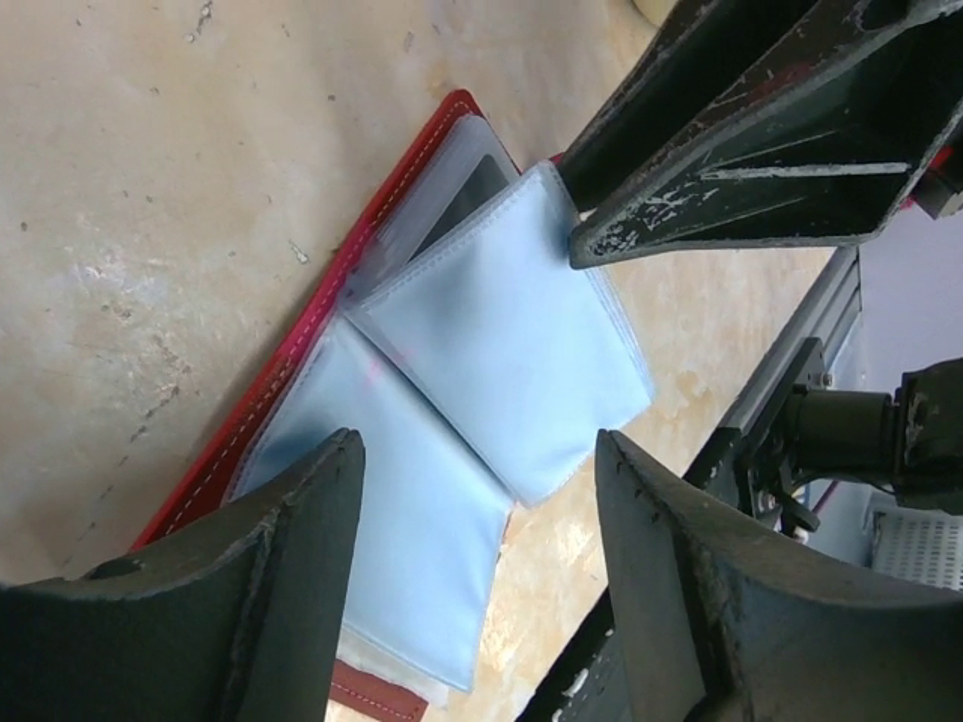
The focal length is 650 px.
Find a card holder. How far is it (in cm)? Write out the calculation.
Pixel: (495, 324)
Edge pixels: (437, 408), (606, 282)
Size in the image = √((606 - 437)² + (408 - 282)²) = 211 px
Actual size ≈ 5.8 cm
Depth = focal length · actual size / size in the image = 650 · 5.8 / 211 = 17.9 cm
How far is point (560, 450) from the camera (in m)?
0.198
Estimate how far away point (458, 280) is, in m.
0.157
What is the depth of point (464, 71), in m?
0.197
